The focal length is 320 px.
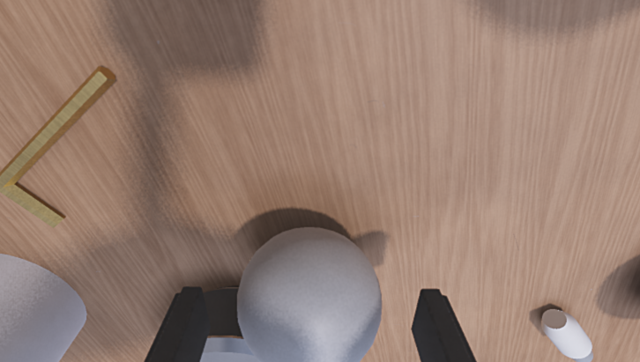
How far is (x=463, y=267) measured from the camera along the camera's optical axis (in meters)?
0.160

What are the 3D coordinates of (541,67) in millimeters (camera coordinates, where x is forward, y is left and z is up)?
(109, -74, 38)

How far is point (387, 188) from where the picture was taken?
0.135m

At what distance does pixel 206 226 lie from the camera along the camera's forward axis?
5.71 inches

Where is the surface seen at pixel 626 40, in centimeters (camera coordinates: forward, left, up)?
(10.5, -9.8, 4.5)

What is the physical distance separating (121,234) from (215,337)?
0.214 ft

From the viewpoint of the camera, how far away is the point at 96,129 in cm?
11.9

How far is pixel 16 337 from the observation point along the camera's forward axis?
137 millimetres

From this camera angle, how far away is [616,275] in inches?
6.43

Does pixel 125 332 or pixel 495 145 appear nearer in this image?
pixel 495 145

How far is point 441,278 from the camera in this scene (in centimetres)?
16.4

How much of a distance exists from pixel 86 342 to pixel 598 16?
0.291 m

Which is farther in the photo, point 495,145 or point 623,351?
point 623,351

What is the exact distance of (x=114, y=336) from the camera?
0.190 meters

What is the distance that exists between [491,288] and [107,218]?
7.51 inches

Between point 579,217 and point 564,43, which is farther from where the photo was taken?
point 579,217

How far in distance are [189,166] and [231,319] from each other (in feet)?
0.237

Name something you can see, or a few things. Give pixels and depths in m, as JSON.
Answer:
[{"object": "plug", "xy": [567, 336], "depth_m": 0.164}, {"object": "hex key", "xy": [46, 142], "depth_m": 0.115}, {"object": "ball", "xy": [309, 305], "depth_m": 0.101}]
